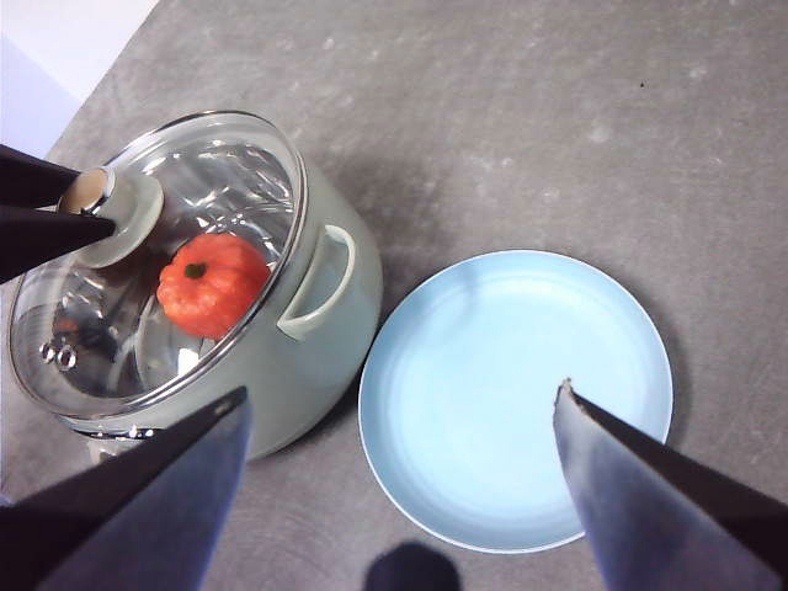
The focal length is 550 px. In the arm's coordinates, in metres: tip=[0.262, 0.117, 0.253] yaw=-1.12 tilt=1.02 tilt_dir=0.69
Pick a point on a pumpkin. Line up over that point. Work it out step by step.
Pumpkin: at (213, 282)
Spot straight below the gripper: (544, 565)
Gap right in the picture ≈ -0.188 m
Gap up in the picture ≈ 0.169 m
Picture right, in the arm's axes = (cos(yaw), sin(yaw)) = (cos(-1.12), sin(-1.12)) = (0.436, -0.900)
Picture up, in the arm's axes = (-sin(yaw), cos(yaw)) = (0.900, 0.436)
Move = gap right · picture right + gap up · picture up = -0.188 · (0.436, -0.900) + 0.169 · (0.900, 0.436) = (0.070, 0.243) m
New position = tip + move = (0.262, 0.117) + (0.070, 0.243) = (0.332, 0.360) m
Length of the move = √(0.070² + 0.243²) = 0.253 m
Lined up already (within 0.02 m)? 0.253 ≥ 0.02, so no
